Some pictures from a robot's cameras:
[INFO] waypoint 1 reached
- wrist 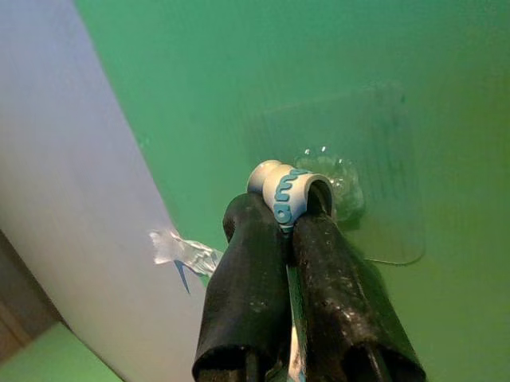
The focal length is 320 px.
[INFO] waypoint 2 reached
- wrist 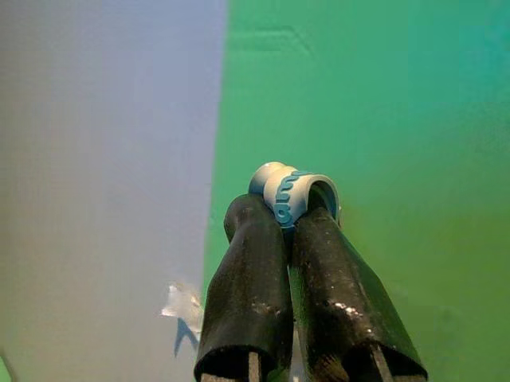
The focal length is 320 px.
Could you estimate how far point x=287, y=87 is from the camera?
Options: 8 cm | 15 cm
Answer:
15 cm
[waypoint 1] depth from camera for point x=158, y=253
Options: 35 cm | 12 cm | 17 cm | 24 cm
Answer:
24 cm
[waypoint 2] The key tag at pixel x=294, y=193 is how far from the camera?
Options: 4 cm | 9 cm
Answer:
9 cm
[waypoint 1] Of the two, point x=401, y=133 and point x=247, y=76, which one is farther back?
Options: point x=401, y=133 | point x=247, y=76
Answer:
point x=247, y=76
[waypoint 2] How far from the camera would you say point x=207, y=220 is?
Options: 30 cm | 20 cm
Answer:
20 cm
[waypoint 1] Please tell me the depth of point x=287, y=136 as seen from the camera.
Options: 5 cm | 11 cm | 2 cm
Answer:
11 cm
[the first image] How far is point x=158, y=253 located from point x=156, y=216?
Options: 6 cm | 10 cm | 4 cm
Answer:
4 cm
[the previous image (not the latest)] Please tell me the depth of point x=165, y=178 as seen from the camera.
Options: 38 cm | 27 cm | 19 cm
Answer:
19 cm
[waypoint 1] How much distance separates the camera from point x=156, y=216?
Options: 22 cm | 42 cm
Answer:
22 cm
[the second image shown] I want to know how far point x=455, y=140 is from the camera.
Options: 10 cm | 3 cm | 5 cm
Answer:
10 cm
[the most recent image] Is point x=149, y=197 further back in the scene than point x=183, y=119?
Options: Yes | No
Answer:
Yes
